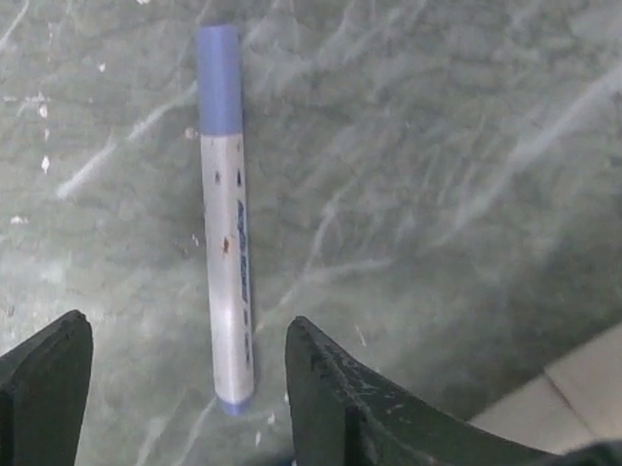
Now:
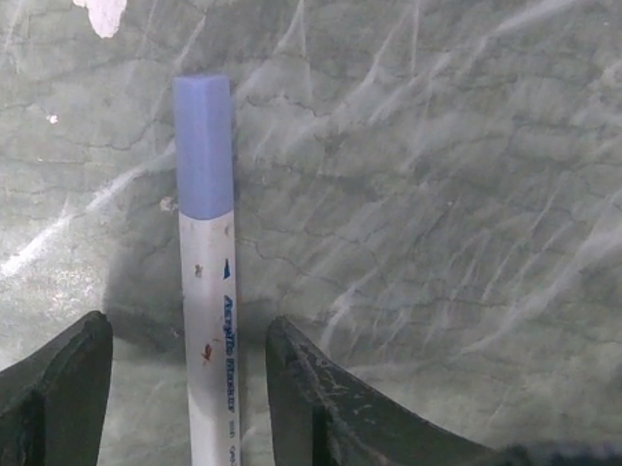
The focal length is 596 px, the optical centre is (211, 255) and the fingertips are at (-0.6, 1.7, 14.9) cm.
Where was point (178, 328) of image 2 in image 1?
[199, 234]
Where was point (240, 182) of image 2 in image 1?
[247, 112]
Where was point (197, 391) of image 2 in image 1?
[217, 282]
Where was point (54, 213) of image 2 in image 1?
[101, 143]
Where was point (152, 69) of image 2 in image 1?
[178, 26]
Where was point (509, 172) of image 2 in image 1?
[450, 98]
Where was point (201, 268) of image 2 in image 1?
[220, 176]
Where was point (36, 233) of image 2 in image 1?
[86, 160]
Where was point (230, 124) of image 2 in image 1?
[238, 65]
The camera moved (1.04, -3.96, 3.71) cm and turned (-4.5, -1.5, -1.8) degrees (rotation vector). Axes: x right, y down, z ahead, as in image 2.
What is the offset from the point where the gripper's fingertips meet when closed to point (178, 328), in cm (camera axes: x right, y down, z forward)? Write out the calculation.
Match in image 1: (199, 234)
Lens distortion: small
With the camera's turn undone = (199, 234) rotated by (4.5, 1.5, 1.8) degrees = (216, 187)
Parallax in y = 187 - 328 = -141 px
Pixels from centre = 187 - 255 = -68 px
Depth = (focal length · move down - pixels from centre · move ahead) / parallax = (596 · (-3.96) - (-68) · 3.71) / (-141) = (-2360.16 - (-252.28)) / (-141) = -2107.88 / (-141) = 14.9 cm
Right of the camera = (x - centre x) · depth / focal length = (178 - 211) · 14.9 / 596 = -0.8 cm
Down from the camera = (y - centre y) · depth / focal length = (328 - 255) · 14.9 / 596 = 1.8 cm
Offset = (right, down, depth) - fingertips = (-0.8, 1.8, 14.9) - (-0.6, 1.7, 14.9) = (-0.2, 0.1, 0.0) cm
Would the fingertips close on that exact spot? yes
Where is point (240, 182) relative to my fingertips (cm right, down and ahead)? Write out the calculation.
Match in image 1: (247, 112)
Lens distortion: small
With the camera's turn undone = (247, 112) rotated by (4.5, 1.5, 1.8) degrees = (269, 63)
Parallax in y = 63 - 182 = -119 px
Pixels from centre = 63 - 255 = -192 px
Depth = (focal length · move down - pixels from centre · move ahead) / parallax = (596 · (-3.96) - (-192) · 3.71) / (-119) = (-2360.16 - (-712.32)) / (-119) = -1647.84 / (-119) = 13.8 cm
Right of the camera = (x - centre x) · depth / focal length = (240 - 211) · 13.8 / 596 = 0.7 cm
Down from the camera = (y - centre y) · depth / focal length = (182 - 255) · 13.8 / 596 = -1.7 cm
Offset = (right, down, depth) - fingertips = (0.7, -1.7, 13.8) - (-0.6, 1.7, 14.9) = (1.3, -3.4, -1.1) cm
Would the fingertips close on that exact spot? no
